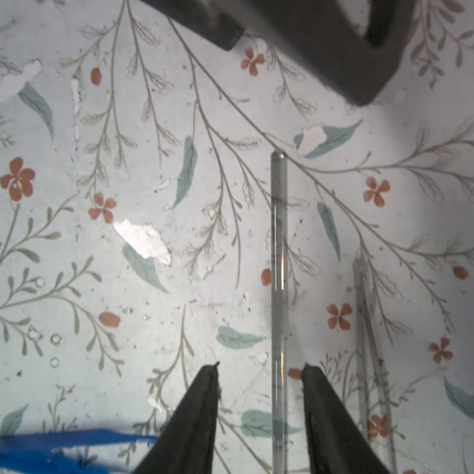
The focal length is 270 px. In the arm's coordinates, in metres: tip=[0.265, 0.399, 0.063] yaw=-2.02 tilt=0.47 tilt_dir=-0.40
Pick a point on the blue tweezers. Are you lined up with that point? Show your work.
Blue tweezers: at (22, 453)
Where the gripper would land: (260, 334)
Gap right in the image ≈ -0.124 m
Gap up in the image ≈ -0.056 m
Image right, in the arm's axes = (cos(yaw), sin(yaw)) = (cos(-2.02), sin(-2.02)) = (-0.434, -0.901)
Image up, in the arm's axes = (-sin(yaw), cos(yaw)) = (0.901, -0.434)
Move = gap right × image right + gap up × image up = -0.124 × (-0.434, -0.901) + (-0.056) × (0.901, -0.434) = (0.003, 0.136) m
Target = tip + move = (0.265, 0.399) + (0.003, 0.136) = (0.268, 0.535) m
Length of the move = √(0.003² + 0.136²) = 0.136 m
Lined up (within 0.02 m)? 0.136 ≥ 0.02, so no
